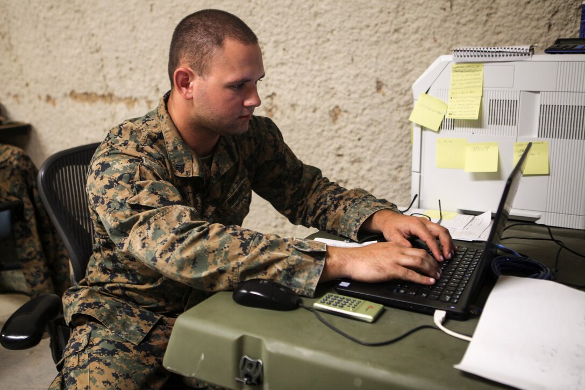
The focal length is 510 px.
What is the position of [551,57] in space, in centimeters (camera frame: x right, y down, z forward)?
(62, -33, 122)

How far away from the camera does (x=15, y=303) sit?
8.13 feet

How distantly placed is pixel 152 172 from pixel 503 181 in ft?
2.94

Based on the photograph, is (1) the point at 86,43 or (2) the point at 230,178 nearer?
(2) the point at 230,178

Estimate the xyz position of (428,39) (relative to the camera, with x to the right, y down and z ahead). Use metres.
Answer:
(0.44, -0.50, 1.65)

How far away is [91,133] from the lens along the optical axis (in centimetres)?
244

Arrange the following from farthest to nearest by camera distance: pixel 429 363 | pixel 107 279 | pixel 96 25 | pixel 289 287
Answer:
pixel 96 25 > pixel 107 279 > pixel 289 287 > pixel 429 363

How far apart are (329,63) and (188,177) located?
86 cm

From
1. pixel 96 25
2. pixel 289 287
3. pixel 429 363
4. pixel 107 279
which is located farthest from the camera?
pixel 96 25

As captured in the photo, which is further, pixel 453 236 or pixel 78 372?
pixel 453 236

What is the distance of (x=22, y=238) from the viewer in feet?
7.16

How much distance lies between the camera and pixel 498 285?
2.95ft

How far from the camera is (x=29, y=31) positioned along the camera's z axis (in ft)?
8.07

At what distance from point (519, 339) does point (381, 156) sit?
116cm

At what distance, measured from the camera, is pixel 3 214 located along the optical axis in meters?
2.09

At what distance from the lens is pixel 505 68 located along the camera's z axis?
1277mm

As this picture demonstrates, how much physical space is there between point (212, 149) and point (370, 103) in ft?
2.30

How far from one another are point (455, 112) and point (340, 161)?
2.09ft

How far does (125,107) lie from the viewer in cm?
230

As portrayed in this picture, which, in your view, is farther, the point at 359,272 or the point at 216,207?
the point at 216,207

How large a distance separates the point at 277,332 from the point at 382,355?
17 centimetres

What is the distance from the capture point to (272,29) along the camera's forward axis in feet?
6.23

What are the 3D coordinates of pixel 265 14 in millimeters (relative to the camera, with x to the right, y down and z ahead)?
(-99, -675, 1900)
